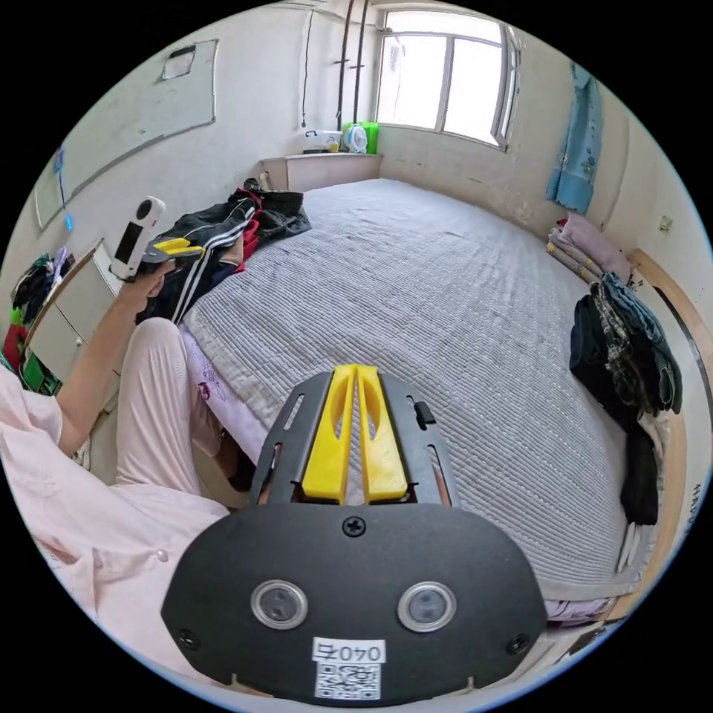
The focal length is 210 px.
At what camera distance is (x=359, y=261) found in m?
0.54

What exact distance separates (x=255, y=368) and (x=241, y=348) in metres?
0.06

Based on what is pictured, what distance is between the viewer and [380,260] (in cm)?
54.6

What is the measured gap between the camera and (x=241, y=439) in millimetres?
282

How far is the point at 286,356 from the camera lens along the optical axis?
0.35 metres

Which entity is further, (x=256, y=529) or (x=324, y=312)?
(x=324, y=312)

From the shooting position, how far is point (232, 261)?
46.3cm

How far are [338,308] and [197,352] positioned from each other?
1.018ft

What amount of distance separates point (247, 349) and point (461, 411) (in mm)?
385

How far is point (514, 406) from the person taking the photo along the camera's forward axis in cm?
30.4

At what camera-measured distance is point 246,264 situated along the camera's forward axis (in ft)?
1.66

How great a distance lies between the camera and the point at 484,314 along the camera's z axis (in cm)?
44.1

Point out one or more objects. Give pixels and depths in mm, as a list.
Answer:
- bed [460,313]: 432 mm

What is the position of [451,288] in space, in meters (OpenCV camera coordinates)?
(0.245, -0.203, 0.489)

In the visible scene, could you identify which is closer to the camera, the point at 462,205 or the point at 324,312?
the point at 324,312

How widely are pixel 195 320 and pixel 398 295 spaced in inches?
18.80

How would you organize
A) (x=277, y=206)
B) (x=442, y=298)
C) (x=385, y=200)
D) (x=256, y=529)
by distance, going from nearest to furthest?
1. (x=256, y=529)
2. (x=442, y=298)
3. (x=277, y=206)
4. (x=385, y=200)

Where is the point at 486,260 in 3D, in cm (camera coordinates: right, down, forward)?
(48.2, -39.3, 62.6)
